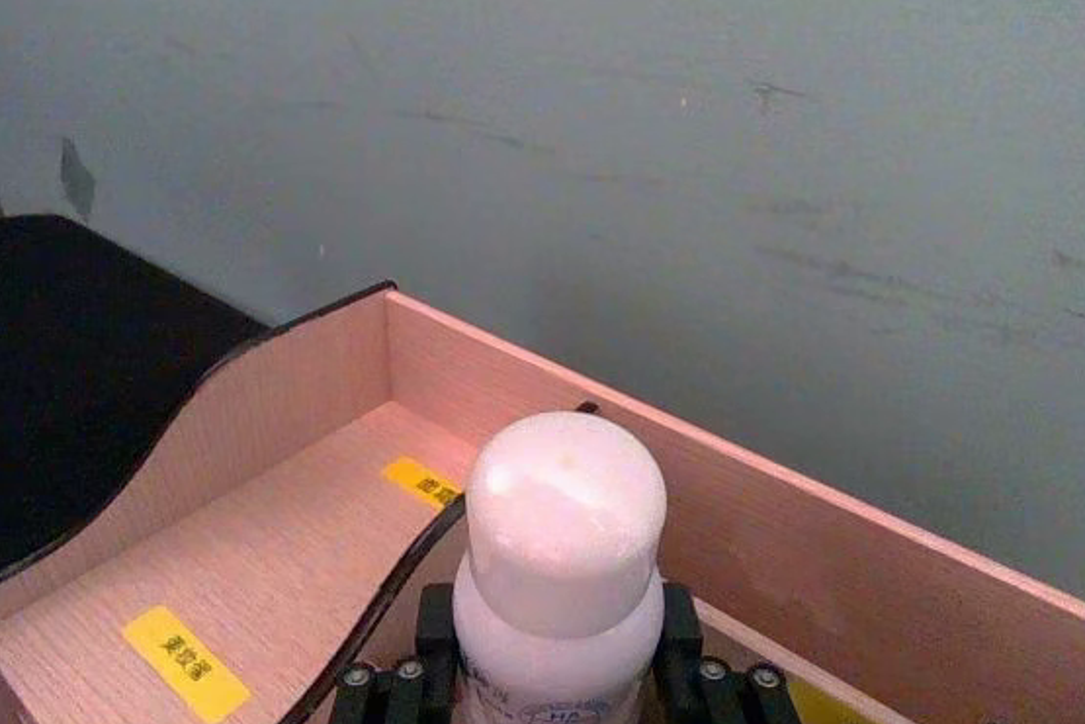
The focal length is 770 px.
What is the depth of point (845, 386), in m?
0.309
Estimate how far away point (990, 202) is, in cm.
25.0
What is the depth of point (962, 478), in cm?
29.4
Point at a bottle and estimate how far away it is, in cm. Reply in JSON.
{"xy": [556, 584], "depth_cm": 12.6}
